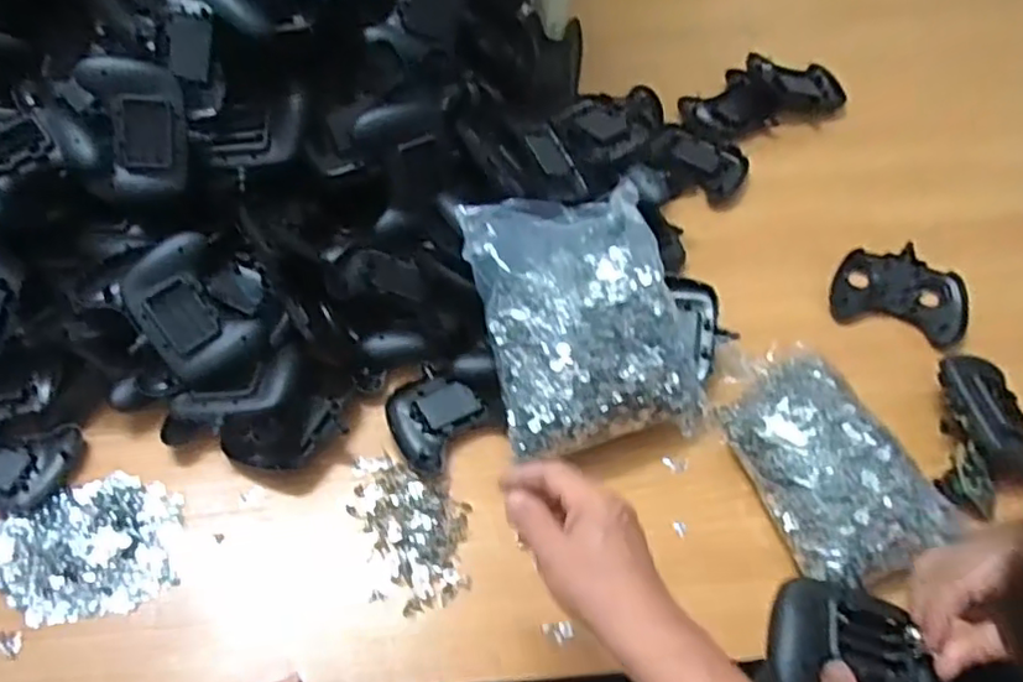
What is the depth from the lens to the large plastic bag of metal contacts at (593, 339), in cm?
58.7
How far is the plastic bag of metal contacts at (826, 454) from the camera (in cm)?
57.2
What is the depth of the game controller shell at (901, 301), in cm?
68.1
